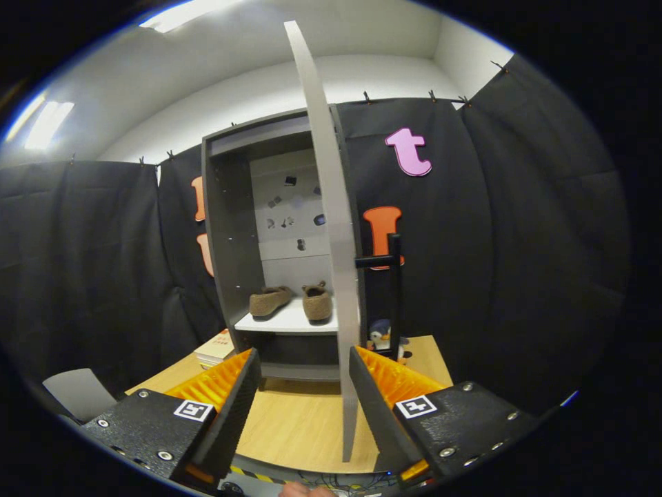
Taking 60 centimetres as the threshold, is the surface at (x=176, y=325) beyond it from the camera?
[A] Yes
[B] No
A
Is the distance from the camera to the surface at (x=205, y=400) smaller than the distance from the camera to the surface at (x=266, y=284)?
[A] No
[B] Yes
B
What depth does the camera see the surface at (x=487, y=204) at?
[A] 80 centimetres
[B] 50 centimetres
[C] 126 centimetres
A
